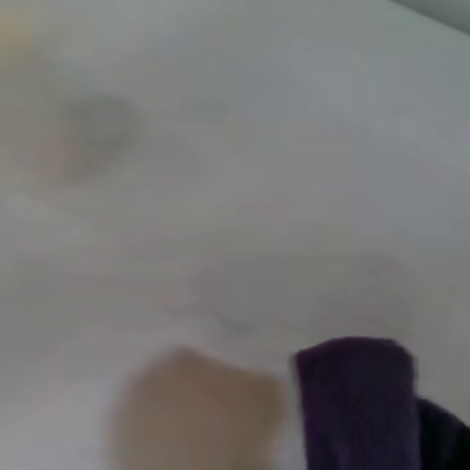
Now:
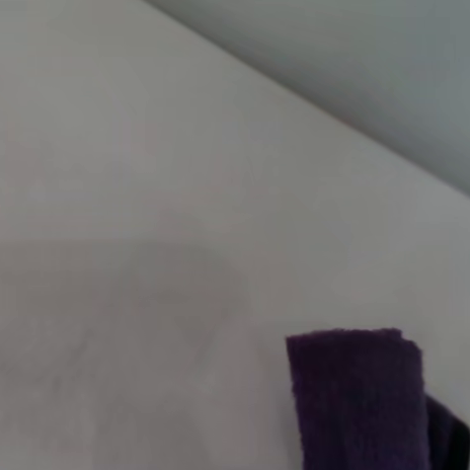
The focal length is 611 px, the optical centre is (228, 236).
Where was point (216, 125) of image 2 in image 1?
out of view
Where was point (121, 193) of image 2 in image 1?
[399, 161]
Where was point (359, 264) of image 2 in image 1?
out of view
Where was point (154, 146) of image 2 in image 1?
[422, 121]
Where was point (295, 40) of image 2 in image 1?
out of view
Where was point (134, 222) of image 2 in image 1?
[412, 183]
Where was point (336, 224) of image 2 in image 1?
out of view
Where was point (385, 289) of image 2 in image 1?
out of view
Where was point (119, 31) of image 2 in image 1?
[382, 28]
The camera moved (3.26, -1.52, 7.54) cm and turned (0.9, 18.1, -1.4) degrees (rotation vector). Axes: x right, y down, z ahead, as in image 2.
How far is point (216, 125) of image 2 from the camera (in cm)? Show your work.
Same point in image 1: out of view, so can't triangulate
Depth by eye ~ 31.0 cm
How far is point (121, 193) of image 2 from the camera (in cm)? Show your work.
Same point in image 1: (399, 161)
Lens distortion: small
Without the rotation = (399, 161) rotated by (-0.9, -18.1, 1.4) degrees = (203, 175)
Disparity in x = 203 - 121 = 82 px
Pixels from centre = 203 - 228 = -25 px
Depth = (focal length * move right - pixels from centre * move ahead) / disparity = (611 * 3.26 - (-25) * 7.54) / 82 = (1991.86 - (-188.5)) / 82 = 2180.36 / 82 = 26.6 cm
